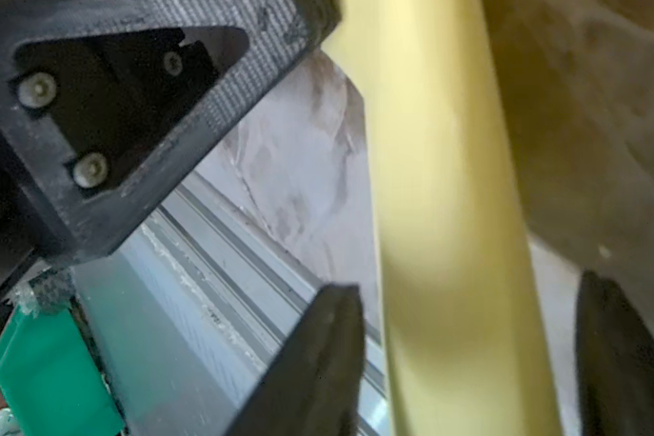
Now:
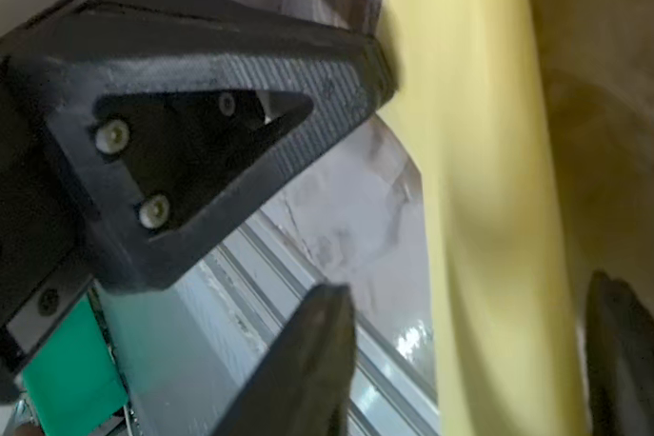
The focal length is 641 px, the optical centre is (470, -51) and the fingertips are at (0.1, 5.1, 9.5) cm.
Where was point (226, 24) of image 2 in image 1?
out of view
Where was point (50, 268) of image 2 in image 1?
out of view
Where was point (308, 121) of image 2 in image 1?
[246, 57]
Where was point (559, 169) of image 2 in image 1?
[498, 76]
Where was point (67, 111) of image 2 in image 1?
out of view
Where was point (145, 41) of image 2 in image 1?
out of view
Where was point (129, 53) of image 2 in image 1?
out of view
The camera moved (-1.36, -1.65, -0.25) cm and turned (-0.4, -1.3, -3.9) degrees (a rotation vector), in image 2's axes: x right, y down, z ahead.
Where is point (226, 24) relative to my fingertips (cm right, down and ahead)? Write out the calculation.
In image 1: out of view, so can't triangulate
Depth ~ 15.7 cm
Right of the camera = (x - centre x) * depth / focal length = (226 - 470) * 15.7 / 641 = -6.0 cm
Down from the camera = (y - centre y) * depth / focal length = (24 - (-51)) * 15.7 / 641 = 1.8 cm
Offset = (right, down, depth) - fingertips = (-6.0, 1.8, 15.7) - (0.1, 5.1, 9.5) = (-6.1, -3.3, 6.2) cm
Between the fingers? no
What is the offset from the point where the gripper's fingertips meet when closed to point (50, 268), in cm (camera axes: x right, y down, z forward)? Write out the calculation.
In image 1: out of view, so can't triangulate
Depth ~ 15.2 cm
Right of the camera ~ -10.0 cm
Down from the camera ~ 7.1 cm
Offset = (right, down, depth) - fingertips = (-10.0, 7.1, 15.2) - (0.1, 5.1, 9.5) = (-10.1, 2.0, 5.7) cm
Between the fingers? no
